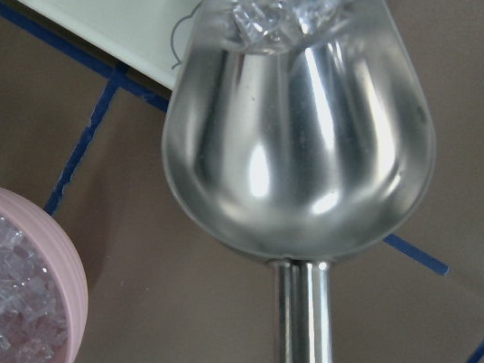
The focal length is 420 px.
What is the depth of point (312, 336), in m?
0.114
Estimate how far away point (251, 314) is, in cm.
37.7
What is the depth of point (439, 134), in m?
0.343
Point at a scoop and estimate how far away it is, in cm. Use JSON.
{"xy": [298, 148], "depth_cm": 12.3}
